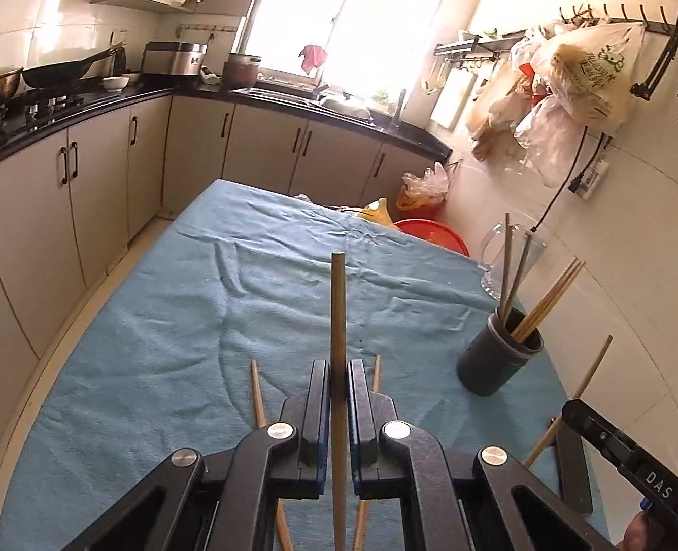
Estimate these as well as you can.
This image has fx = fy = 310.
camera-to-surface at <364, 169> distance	4.9 ft
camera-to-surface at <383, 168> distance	4.9 ft
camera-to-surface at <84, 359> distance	0.7 ft
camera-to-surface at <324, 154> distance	4.8 ft
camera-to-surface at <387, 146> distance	4.7 ft
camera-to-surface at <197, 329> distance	1.0 ft
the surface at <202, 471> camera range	0.2 ft
